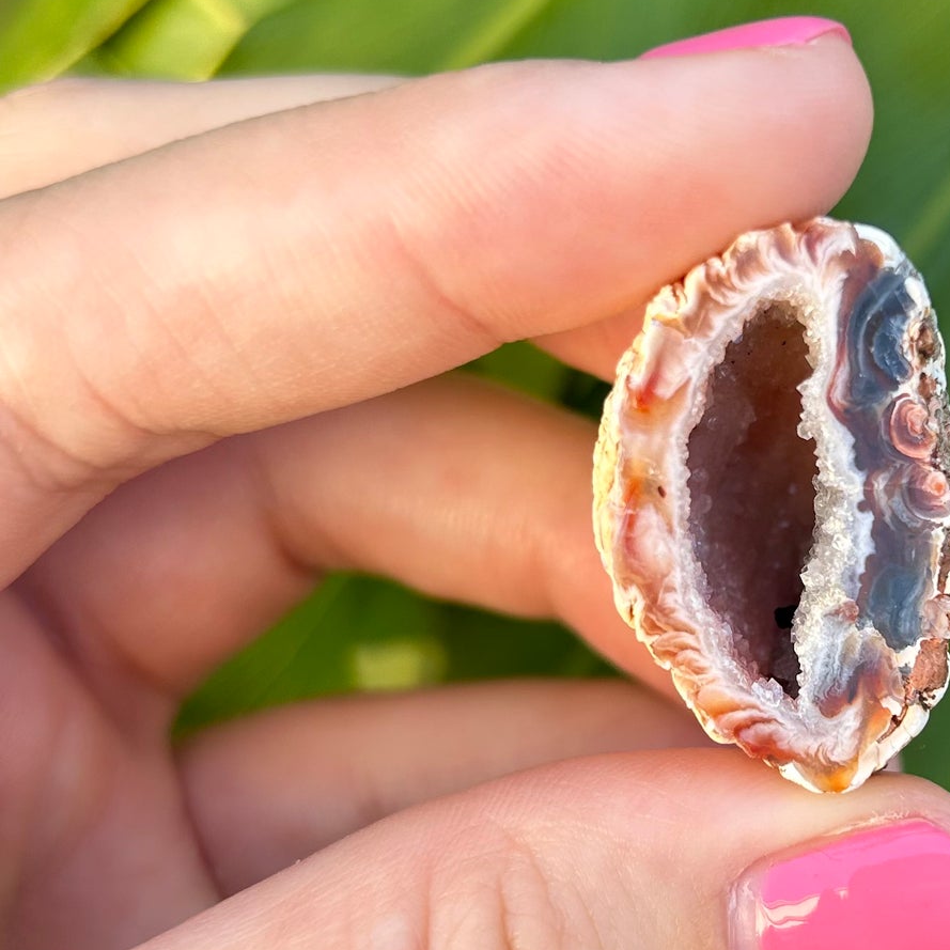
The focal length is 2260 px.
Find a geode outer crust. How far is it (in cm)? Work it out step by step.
Position in the image: (855, 503)
Edge pixels: (781, 227), (813, 787)
Apparent span = √((813 - 781)² + (787 - 227)²) = 561 px
Actual span ≈ 3.1 cm
Depth = focal length × actual span / apparent span = 2260 × 3.1 / 561 = 12.5 cm
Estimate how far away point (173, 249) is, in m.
0.137
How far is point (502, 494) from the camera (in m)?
0.162
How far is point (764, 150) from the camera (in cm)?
13.5
